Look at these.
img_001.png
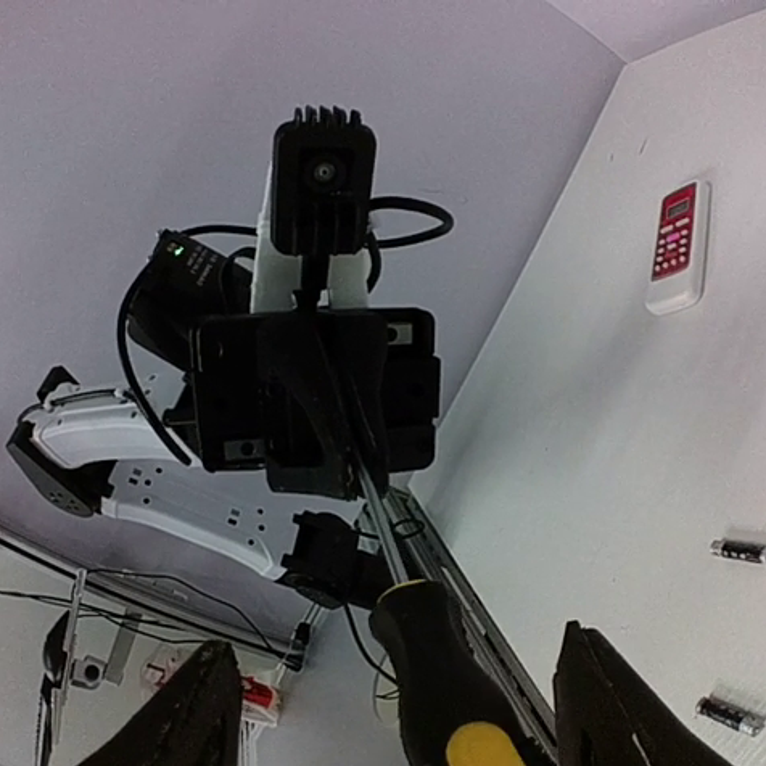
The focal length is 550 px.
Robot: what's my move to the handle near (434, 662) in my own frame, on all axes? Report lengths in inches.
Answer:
right: 0.2 / up: 0.6 / back: 0.3
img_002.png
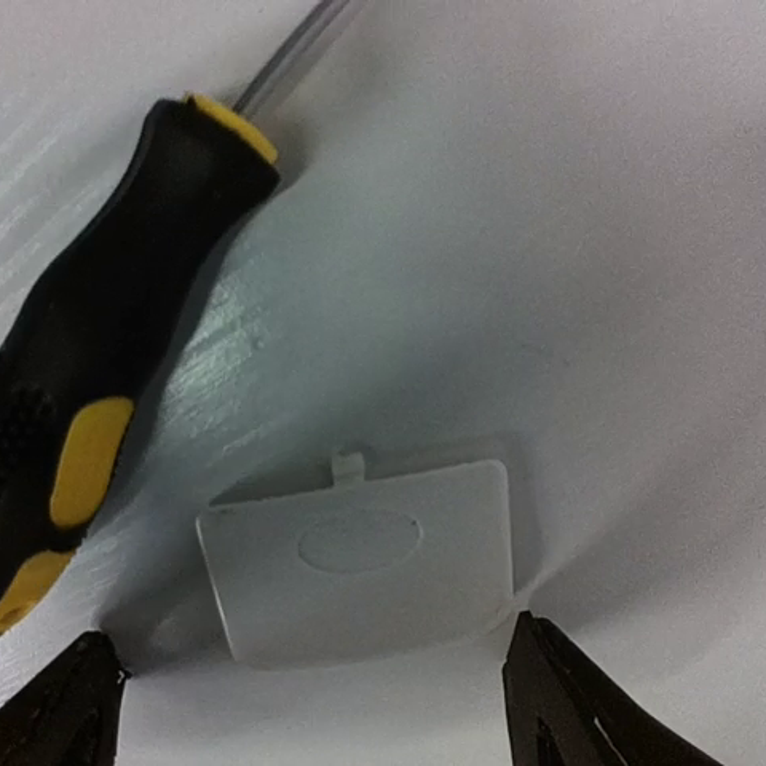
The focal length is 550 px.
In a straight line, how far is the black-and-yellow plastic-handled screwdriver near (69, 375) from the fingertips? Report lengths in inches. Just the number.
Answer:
2.7
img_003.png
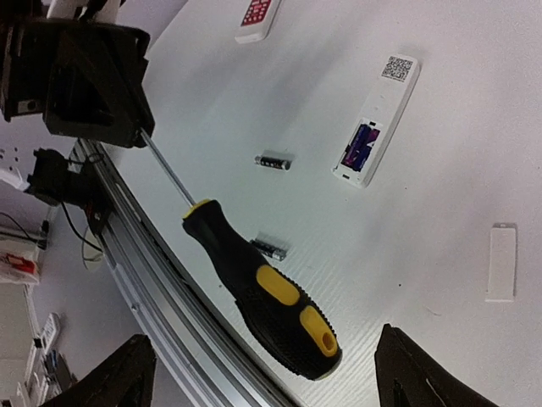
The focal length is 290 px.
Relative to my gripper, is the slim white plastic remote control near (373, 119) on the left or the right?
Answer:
right
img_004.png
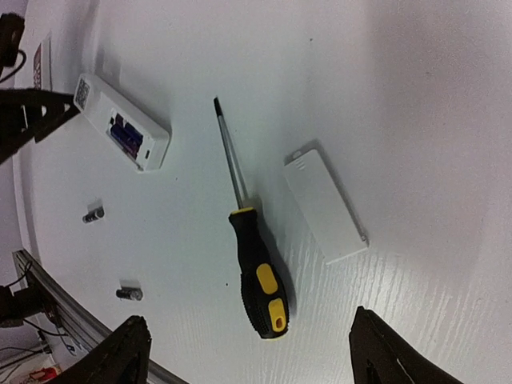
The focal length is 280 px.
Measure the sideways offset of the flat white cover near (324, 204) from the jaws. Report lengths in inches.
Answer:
right: 1.7
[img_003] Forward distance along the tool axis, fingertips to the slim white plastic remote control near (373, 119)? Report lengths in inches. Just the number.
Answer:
8.0
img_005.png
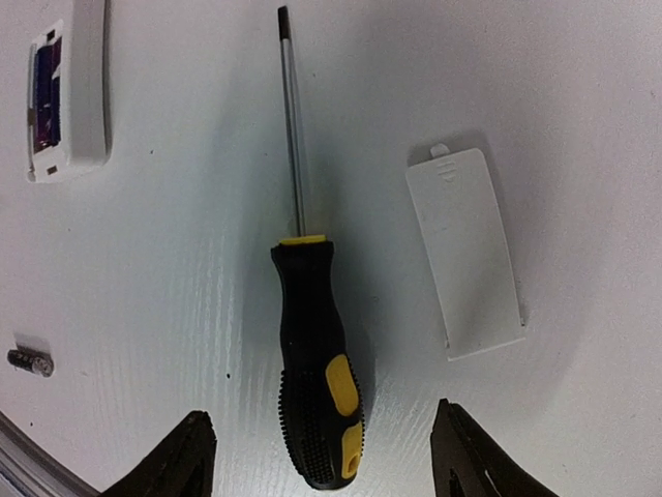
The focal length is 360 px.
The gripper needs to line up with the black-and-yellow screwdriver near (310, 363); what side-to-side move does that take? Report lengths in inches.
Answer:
left: 0.1
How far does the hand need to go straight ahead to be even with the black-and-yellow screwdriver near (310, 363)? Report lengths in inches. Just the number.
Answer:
0.4
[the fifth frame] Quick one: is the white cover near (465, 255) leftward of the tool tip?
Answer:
No.
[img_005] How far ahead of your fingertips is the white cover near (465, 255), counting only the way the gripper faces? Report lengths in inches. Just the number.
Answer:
1.1
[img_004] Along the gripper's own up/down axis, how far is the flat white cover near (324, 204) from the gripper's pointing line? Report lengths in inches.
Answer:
up: 0.6
